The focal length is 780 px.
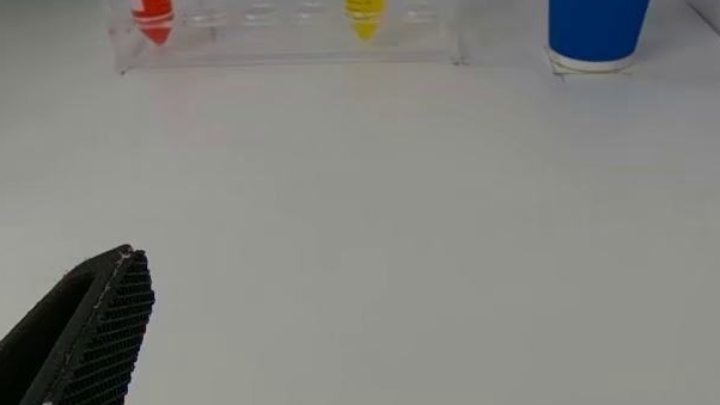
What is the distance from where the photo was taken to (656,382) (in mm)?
285

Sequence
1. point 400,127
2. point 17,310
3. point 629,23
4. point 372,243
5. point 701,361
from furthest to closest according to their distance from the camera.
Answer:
point 629,23 > point 400,127 > point 372,243 > point 17,310 > point 701,361

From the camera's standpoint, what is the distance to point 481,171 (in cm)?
42.2

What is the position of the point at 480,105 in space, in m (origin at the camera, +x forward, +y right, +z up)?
(0.490, 0.075, 0.059)

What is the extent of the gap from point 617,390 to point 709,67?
327 mm

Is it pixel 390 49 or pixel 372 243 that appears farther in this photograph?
pixel 390 49

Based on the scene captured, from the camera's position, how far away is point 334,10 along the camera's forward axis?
55.0cm

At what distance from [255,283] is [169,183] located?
0.344ft

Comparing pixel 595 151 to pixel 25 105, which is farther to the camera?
pixel 25 105

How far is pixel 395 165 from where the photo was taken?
0.432 metres

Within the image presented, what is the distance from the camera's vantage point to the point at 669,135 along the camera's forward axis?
1.486 ft

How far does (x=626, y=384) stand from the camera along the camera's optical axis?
0.285 meters

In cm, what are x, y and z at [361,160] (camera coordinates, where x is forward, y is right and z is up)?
(43.6, 0.1, 2.2)

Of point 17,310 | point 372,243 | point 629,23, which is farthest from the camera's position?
point 629,23

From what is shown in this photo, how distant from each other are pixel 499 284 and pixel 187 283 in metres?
0.138

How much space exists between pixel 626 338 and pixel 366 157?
187 millimetres

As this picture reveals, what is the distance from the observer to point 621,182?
0.410 meters

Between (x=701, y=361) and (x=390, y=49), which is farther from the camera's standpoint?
(x=390, y=49)

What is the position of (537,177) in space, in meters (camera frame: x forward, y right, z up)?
(0.415, 0.095, 0.013)

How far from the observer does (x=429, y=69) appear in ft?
1.768

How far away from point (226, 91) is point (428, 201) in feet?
0.602

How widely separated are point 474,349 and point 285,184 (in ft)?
0.516

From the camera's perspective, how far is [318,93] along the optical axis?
0.514 meters
